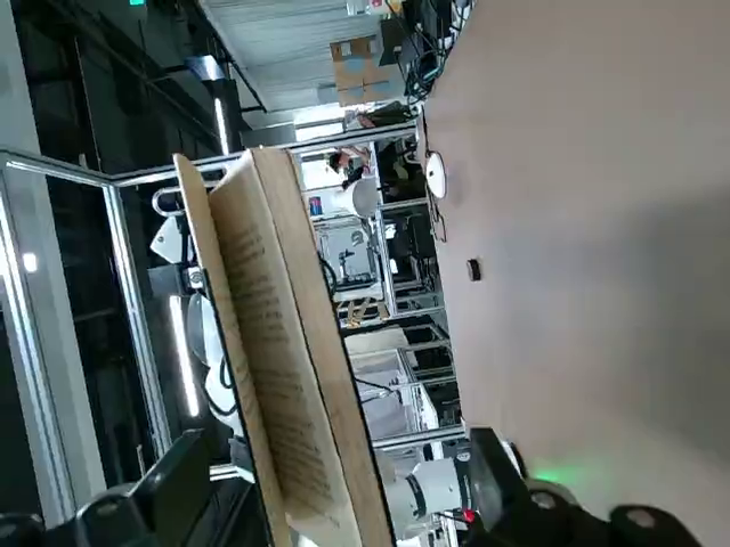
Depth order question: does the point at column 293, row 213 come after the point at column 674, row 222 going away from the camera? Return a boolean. False
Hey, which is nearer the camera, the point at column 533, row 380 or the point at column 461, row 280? point at column 533, row 380
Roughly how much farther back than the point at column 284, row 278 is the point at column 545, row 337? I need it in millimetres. 573
